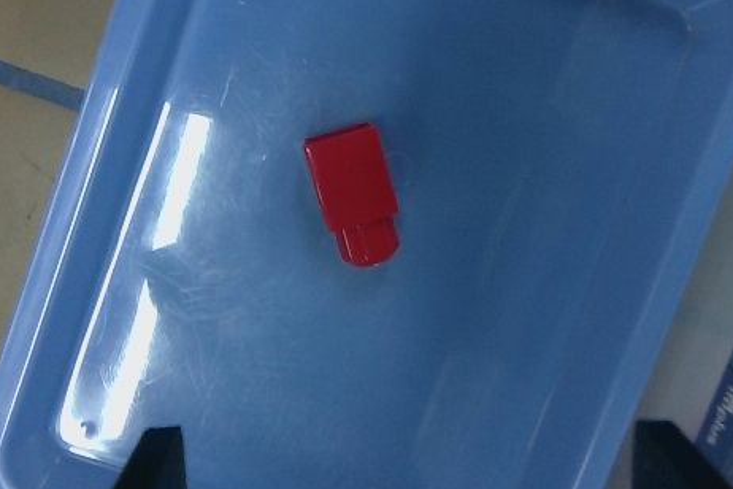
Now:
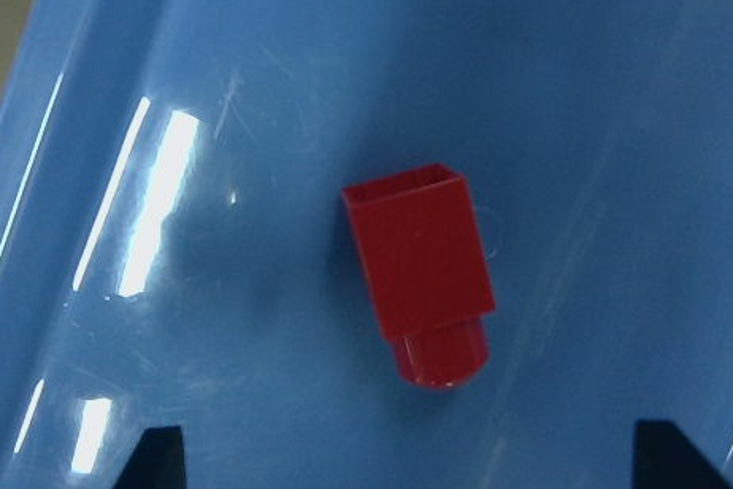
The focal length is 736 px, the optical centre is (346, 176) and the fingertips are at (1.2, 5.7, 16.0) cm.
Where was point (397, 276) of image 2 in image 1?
[335, 190]
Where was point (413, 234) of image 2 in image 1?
[344, 163]
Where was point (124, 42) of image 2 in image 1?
[161, 49]
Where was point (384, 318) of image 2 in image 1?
[328, 218]
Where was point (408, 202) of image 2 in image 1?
[340, 143]
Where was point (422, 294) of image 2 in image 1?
[352, 201]
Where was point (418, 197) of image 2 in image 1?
[347, 140]
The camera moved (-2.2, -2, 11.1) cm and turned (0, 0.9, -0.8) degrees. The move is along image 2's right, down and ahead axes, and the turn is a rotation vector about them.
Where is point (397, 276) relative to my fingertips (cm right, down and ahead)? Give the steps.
In image 1: (335, 190)
Lens distortion: small
Corrected for the turn = (335, 190) rotated by (0, -0.9, 0.8) degrees = (323, 190)
Parallax in y = 190 − 276 = -86 px
Pixels from centre = 190 − 176 = 14 px
Depth = (focal length × move down − pixels from centre × move ahead) ÷ parallax = (736 × (-2) − 14 × 11.1) ÷ (-86) = (-1472 − 155.4) ÷ (-86) = -1627.4 ÷ (-86) = 18.9 cm
Right of the camera = (x − centre x) × depth ÷ focal length = (397 − 346) × 18.9 ÷ 736 = 1.3 cm
Down from the camera = (y − centre y) × depth ÷ focal length = (276 − 176) × 18.9 ÷ 736 = 2.6 cm
From the fingertips = (right, down, depth) − fingertips = (1.3, 2.6, 18.9) − (1.2, 5.7, 16.0) = (0.1, -3.1, 2.9) cm
Between the fingers? no
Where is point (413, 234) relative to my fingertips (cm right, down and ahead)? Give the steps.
In image 1: (344, 163)
Lens distortion: small
Corrected for the turn = (344, 163) rotated by (0, -0.9, 0.8) degrees = (333, 163)
Parallax in x = 333 − 413 = -80 px
Pixels from centre = 333 − 346 = -13 px
Depth = (focal length × move right − pixels from centre × move ahead) ÷ parallax = (736 × (-2.2) − (-13) × 11.1) ÷ (-80) = (-1619.2 − (-144.3)) ÷ (-80) = -1474.9 ÷ (-80) = 18.4 cm
Right of the camera = (x − centre x) × depth ÷ focal length = (413 − 346) × 18.4 ÷ 736 = 1.7 cm
Down from the camera = (y − centre y) × depth ÷ focal length = (234 − 176) × 18.4 ÷ 736 = 1.4 cm
From the fingertips = (right, down, depth) − fingertips = (1.7, 1.4, 18.4) − (1.2, 5.7, 16.0) = (0.5, -4.3, 2.4) cm
Between the fingers? no
